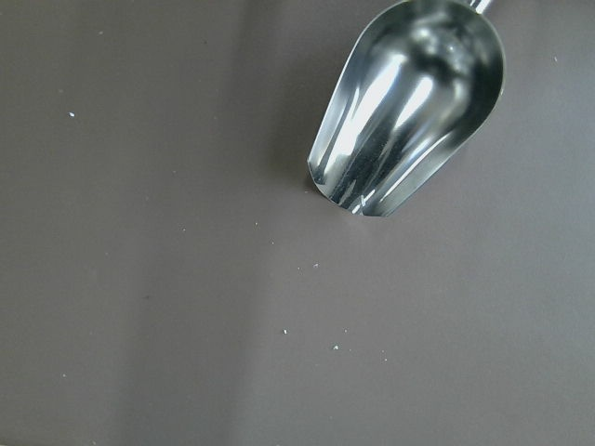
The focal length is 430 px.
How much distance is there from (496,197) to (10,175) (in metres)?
0.362

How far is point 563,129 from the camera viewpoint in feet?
1.018

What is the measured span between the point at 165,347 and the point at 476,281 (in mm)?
237

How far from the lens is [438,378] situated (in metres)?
0.319

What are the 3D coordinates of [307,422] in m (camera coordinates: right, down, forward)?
(0.006, 0.151, 0.323)

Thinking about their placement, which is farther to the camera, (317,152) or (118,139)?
(118,139)

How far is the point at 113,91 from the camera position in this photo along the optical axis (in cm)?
31.9

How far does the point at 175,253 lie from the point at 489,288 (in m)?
0.234

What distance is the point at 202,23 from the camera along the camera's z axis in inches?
12.41

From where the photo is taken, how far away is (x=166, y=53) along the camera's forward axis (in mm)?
317

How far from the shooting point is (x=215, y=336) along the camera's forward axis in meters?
0.323

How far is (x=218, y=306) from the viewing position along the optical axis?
322mm

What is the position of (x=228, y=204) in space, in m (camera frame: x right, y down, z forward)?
(-0.052, -0.012, 0.319)

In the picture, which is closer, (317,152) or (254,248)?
(317,152)

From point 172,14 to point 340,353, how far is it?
280mm

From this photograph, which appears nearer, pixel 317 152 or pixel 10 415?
pixel 317 152

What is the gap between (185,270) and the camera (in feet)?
1.057

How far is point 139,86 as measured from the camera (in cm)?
31.8

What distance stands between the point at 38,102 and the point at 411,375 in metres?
0.345

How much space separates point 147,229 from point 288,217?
10.6 cm

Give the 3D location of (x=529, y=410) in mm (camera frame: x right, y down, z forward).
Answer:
(171, 140, 318)
